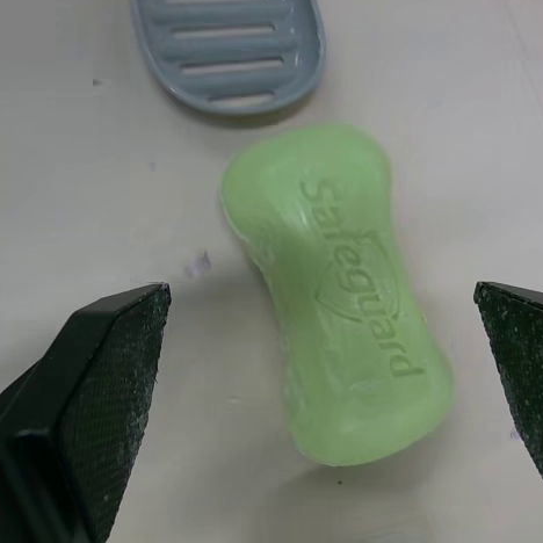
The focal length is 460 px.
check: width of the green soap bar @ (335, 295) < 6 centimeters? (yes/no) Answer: yes
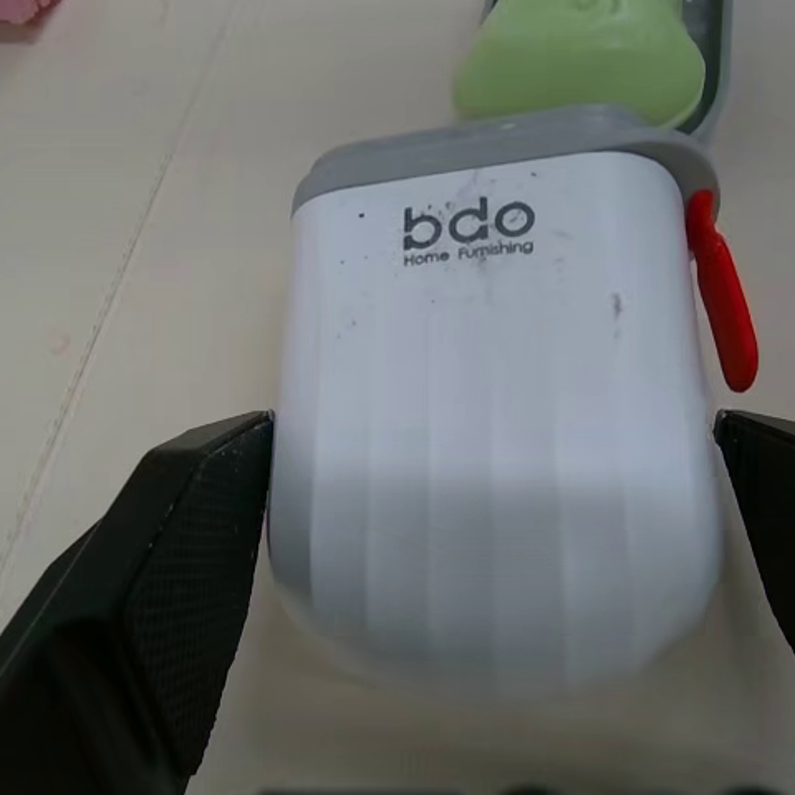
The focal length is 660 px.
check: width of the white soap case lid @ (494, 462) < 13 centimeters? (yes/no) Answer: yes
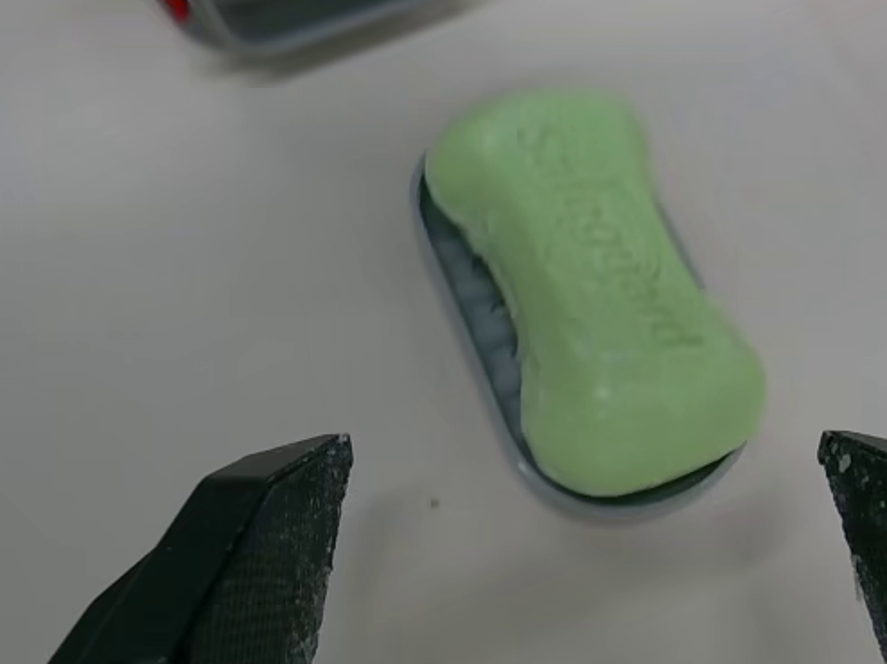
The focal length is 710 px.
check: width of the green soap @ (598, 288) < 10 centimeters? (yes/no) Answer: yes
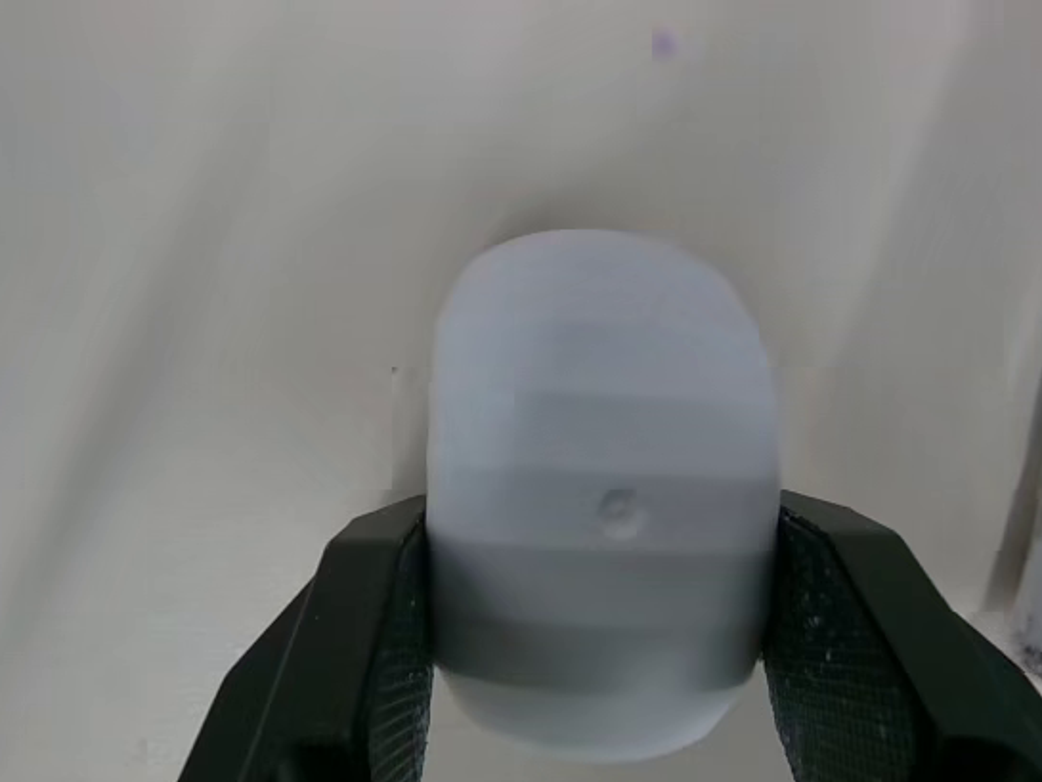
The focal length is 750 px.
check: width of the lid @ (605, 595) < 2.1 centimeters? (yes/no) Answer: no
